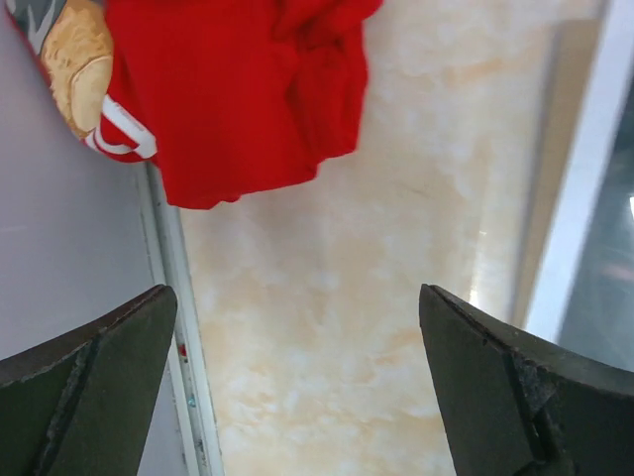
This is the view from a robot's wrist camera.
Now determine: the surface at (374, 191) or the surface at (508, 429), which is farther from the camera? Answer in a sentence.
Answer:
The surface at (374, 191) is the farther one.
Please compute the straight-line distance between the surface at (264, 248) and the surface at (145, 325). Answer in a sentence.
Answer:
They're about 14.9 centimeters apart.
How far is the surface at (508, 429) located from the surface at (242, 380)? Tell me briefly.
Answer:
Around 21.2 centimeters, point to point.
For this image, determine the depth of the surface at (181, 264). Tell me briefly.
Answer:
27.8 centimeters, roughly.
how far between the surface at (504, 247) and the surface at (181, 264)
Tell me briefly.
Answer:
Approximately 19.5 centimeters.
Quick one: the surface at (242, 380) nearer the lens than the surface at (145, 325)? Return a boolean.
Answer:
False
what is distance of the surface at (264, 248) to the camera
Tell me briefly.
Answer:
Somewhere near 26.3 centimeters.
